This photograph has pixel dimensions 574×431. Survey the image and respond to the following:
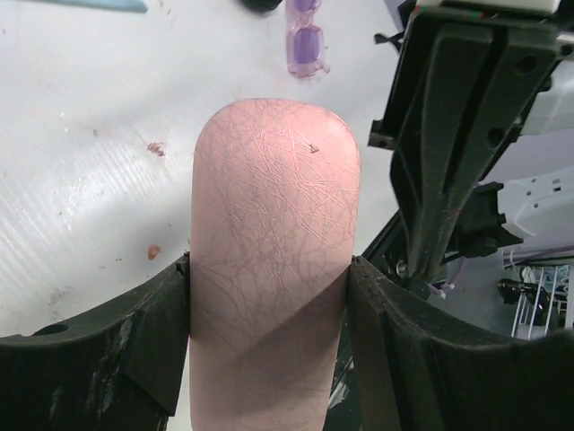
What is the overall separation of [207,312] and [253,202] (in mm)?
45

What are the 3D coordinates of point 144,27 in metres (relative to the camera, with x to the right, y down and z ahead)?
(-0.136, -0.181, 0.327)

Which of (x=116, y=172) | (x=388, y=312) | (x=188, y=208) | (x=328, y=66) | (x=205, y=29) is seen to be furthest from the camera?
(x=328, y=66)

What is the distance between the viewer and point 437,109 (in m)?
0.162

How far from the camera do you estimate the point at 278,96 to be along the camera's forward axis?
426mm

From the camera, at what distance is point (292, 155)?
0.379ft

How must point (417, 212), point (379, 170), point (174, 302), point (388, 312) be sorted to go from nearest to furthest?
point (388, 312), point (174, 302), point (417, 212), point (379, 170)

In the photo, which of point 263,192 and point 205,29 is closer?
point 263,192

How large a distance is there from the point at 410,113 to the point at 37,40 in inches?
11.15

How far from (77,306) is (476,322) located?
65.2 cm

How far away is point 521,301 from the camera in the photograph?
0.739 m

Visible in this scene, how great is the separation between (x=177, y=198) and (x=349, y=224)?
0.228 metres

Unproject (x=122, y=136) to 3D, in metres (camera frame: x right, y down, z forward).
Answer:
(-0.142, -0.070, 0.296)

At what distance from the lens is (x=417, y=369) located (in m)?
0.068

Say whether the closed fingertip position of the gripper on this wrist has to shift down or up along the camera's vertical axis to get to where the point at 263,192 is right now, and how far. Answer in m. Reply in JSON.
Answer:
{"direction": "up", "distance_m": 0.028}

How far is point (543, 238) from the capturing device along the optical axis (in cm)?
74.1

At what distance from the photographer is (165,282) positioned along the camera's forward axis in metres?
0.110

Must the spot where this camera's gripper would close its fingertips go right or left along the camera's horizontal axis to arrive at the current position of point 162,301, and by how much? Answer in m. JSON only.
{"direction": "left", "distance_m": 0.030}

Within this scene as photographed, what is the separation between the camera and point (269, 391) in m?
0.136

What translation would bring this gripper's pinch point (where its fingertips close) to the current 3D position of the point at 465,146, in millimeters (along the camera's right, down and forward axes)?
(91, -54, 18)

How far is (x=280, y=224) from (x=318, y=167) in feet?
0.076

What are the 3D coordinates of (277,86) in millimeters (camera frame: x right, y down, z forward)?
(-14, -162, 427)

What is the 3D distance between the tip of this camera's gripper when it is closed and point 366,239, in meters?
0.352

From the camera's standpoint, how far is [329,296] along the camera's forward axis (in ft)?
0.429

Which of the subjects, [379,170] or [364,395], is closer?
[364,395]

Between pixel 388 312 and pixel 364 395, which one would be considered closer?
pixel 388 312
